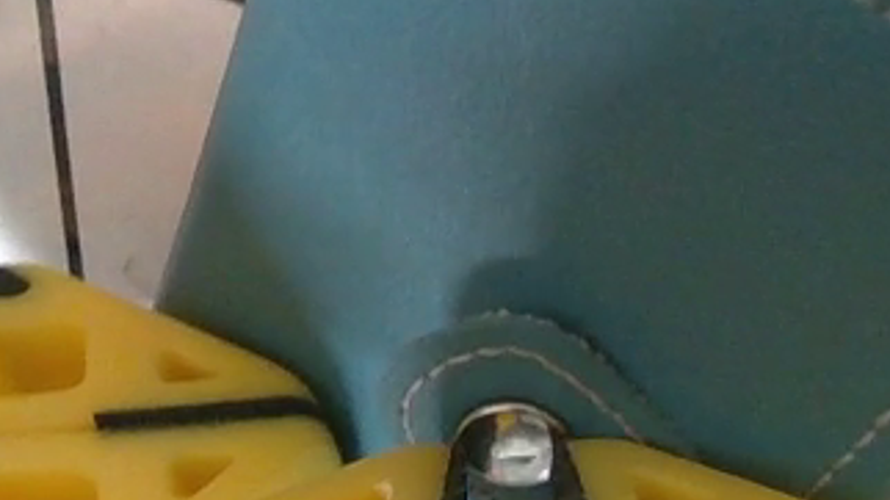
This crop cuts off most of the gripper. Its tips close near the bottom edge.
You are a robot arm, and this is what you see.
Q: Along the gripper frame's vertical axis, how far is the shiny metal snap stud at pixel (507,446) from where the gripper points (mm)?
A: 5 up
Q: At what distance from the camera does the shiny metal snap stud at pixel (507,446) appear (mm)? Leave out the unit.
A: 91
